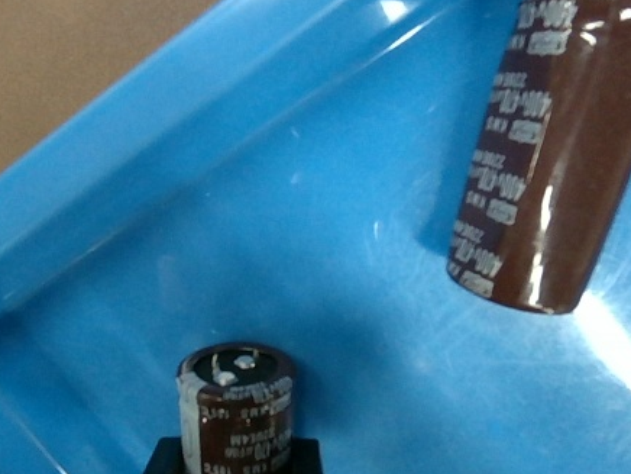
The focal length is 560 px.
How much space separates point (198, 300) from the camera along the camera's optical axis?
0.151m

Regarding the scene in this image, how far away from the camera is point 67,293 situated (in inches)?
5.95

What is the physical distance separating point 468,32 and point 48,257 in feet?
0.373

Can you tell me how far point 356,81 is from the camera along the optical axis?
0.447 ft

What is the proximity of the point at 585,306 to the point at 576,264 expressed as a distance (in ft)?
0.131

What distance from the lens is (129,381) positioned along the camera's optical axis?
158 millimetres

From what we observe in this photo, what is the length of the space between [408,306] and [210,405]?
59 mm

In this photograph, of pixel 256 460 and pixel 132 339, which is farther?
pixel 132 339

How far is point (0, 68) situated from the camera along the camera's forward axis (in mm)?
140

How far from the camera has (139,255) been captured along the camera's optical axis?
14.8 cm

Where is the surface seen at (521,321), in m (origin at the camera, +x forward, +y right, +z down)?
(0.150, 0.054, 0.022)

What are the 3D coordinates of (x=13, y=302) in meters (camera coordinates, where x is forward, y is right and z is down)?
(0.149, -0.084, 0.018)

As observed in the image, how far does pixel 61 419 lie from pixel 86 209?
3.00 inches

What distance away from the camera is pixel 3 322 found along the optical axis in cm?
15.2

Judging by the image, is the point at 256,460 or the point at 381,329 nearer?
the point at 256,460

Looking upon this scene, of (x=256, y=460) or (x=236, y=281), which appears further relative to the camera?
(x=236, y=281)

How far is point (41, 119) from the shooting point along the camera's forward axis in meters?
0.143

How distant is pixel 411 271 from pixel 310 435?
0.187 ft

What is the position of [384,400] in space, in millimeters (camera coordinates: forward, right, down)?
(157, 19, 46)

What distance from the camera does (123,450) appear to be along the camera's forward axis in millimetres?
164

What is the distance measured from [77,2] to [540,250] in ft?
0.394
